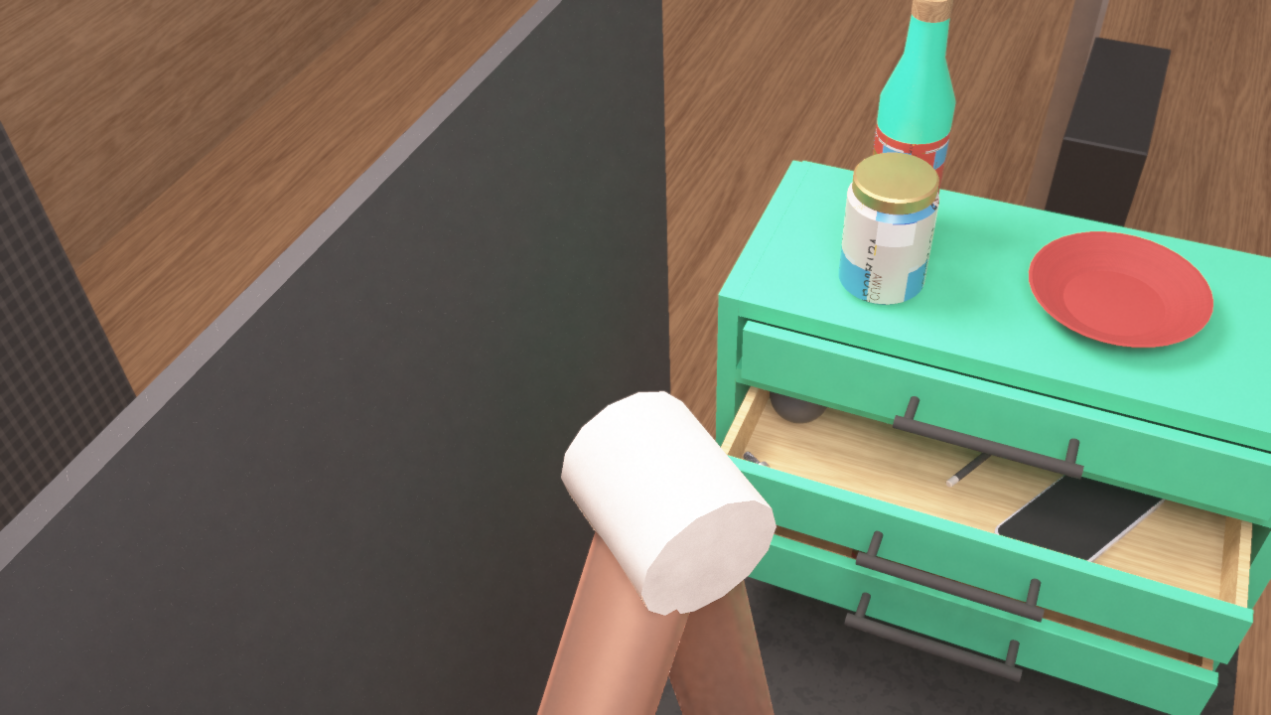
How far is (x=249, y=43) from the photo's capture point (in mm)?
3512

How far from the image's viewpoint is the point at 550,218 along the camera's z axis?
1.134 meters

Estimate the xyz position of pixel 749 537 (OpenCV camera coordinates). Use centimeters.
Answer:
(5.8, 9.1, 58.6)

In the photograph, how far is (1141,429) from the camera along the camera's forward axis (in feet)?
2.909

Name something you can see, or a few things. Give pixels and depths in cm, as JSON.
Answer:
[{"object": "phone", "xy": [1079, 516], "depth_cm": 99.2}, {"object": "plate", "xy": [1120, 289], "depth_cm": 96.5}]

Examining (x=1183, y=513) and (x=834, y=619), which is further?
(x=834, y=619)

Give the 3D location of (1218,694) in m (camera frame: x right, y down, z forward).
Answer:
(0.544, 0.314, 1.078)

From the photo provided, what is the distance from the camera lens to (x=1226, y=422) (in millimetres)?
863

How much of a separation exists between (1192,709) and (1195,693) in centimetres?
2.3

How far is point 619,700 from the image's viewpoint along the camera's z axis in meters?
0.596

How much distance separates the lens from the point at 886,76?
362.7 centimetres

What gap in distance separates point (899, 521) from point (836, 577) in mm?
103

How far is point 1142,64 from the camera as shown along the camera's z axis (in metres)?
2.510

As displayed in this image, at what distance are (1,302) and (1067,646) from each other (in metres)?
1.982

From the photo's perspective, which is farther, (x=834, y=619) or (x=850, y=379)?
(x=834, y=619)

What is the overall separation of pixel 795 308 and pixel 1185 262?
324 millimetres

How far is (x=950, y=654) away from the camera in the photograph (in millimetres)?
967
